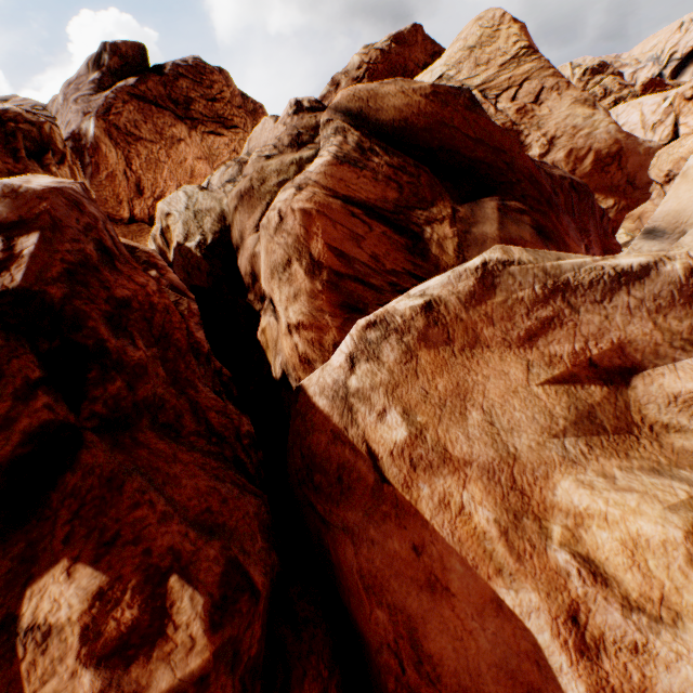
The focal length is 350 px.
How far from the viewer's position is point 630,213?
82.2 feet

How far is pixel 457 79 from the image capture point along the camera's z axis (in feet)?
116

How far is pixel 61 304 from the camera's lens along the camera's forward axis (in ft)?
12.0

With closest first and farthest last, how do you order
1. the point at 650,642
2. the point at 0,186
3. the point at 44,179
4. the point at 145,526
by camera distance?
the point at 145,526 → the point at 650,642 → the point at 0,186 → the point at 44,179

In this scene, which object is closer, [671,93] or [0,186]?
[0,186]

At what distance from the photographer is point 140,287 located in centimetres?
478

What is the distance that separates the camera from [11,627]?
253 centimetres

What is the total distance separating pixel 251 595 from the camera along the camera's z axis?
3.08 m

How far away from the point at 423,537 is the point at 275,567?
180 cm

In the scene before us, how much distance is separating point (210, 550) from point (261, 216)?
9.36 meters

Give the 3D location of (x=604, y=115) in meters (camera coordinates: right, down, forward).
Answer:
(21.80, -19.52, 29.25)

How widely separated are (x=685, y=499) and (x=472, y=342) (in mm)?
2502

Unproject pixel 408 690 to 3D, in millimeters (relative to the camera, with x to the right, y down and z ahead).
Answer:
(712, 3934, 3965)

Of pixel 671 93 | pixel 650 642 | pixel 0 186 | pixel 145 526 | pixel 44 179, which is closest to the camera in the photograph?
pixel 145 526

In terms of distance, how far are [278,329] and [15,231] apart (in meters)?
5.39

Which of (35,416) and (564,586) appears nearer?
(35,416)

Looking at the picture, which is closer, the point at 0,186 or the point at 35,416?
the point at 35,416

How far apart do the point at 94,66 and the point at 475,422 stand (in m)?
39.4

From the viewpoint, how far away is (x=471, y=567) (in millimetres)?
3932

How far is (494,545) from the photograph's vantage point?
3.81 m

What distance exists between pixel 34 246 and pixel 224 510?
3.40m

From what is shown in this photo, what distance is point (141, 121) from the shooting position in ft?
86.4

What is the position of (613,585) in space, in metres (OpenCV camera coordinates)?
(2.61, 2.34, 3.39)
